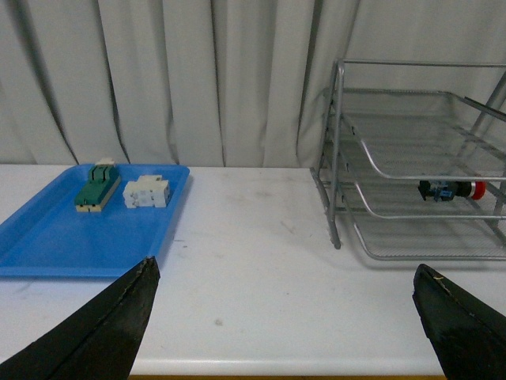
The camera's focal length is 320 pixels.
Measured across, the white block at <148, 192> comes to 8.4 cm.
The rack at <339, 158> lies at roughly 52.6 cm from the camera.
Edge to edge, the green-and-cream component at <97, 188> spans 5.5 cm.
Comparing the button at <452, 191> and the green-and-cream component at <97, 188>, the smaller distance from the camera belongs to the button.
